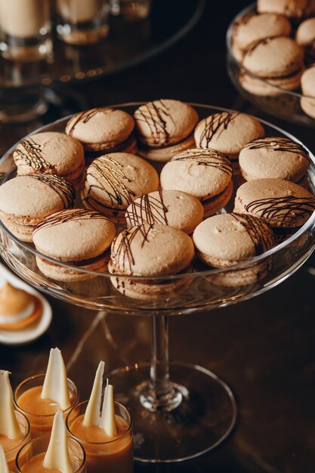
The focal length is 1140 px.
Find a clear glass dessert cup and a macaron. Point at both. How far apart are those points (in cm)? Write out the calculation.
Clear glass dessert cup: at (42, 449), depth ~ 68.7 cm
Macaron: at (151, 261), depth ~ 67.8 cm
Offset across the image ~ 13.0 cm
Depth offset = 68.7 - 67.8 = 0.9 cm
Straight-line distance = sqrt(offset across the image**2 + depth offset**2) = sqrt(13.0**2 + 0.9**2) = 13.0 cm
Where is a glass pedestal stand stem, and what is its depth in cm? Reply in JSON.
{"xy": [160, 372], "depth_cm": 83.1}
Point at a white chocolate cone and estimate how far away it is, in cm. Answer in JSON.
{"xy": [95, 399], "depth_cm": 69.6}
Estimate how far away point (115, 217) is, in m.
0.740
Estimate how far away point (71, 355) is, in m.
0.862
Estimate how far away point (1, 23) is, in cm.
103.8
